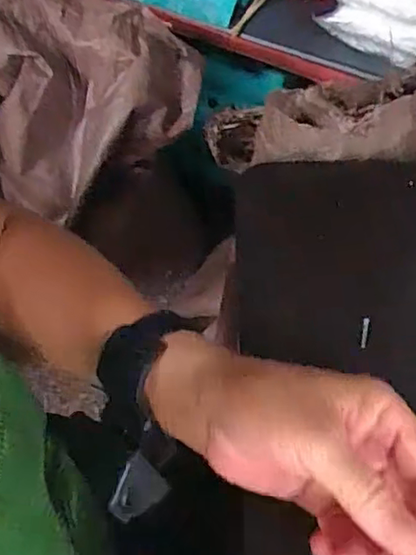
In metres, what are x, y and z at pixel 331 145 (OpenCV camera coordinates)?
(0.098, -0.105, 0.471)

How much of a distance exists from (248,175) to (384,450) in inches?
28.97

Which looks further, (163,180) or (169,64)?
(163,180)

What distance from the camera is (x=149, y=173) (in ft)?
3.339

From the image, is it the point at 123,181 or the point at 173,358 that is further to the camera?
the point at 123,181

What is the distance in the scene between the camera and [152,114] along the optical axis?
90.1cm

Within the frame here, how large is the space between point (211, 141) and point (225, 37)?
1.358 ft

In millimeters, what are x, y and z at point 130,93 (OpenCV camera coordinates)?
(-119, -283, 898)

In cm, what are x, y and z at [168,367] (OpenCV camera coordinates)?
(-2.0, 4.5, 30.5)

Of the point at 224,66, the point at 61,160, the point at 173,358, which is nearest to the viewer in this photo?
the point at 173,358

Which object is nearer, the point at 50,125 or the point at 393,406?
the point at 393,406

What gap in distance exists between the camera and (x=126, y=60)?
0.885 metres

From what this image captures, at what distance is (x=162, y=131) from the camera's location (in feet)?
3.059

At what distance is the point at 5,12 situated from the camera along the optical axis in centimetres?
87.0

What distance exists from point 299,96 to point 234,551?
0.414 metres

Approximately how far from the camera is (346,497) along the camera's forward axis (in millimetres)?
259

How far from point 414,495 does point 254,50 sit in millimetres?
856

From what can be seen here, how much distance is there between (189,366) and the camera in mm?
298

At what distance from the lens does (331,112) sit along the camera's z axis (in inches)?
20.19

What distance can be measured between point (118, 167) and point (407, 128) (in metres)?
0.566

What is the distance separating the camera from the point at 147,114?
901 millimetres

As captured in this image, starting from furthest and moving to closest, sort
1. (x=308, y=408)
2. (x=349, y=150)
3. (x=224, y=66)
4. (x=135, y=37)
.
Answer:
(x=224, y=66) > (x=135, y=37) > (x=349, y=150) > (x=308, y=408)

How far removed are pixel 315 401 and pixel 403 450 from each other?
0.045 m
